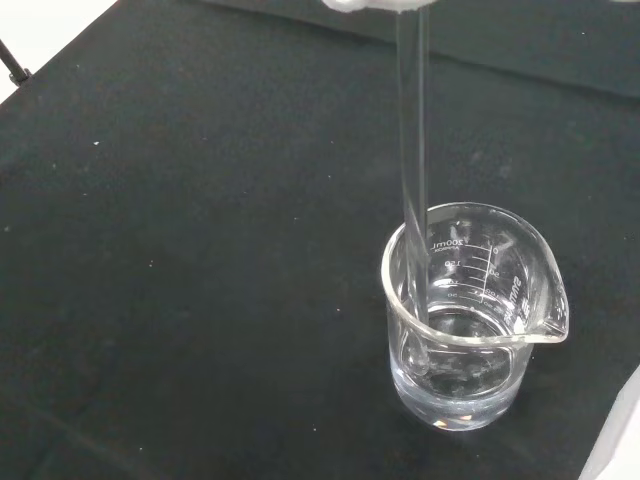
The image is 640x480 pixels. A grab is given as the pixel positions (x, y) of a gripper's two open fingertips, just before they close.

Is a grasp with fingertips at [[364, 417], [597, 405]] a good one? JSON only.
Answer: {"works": false, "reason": "slips"}

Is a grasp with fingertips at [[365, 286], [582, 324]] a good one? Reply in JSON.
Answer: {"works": true}

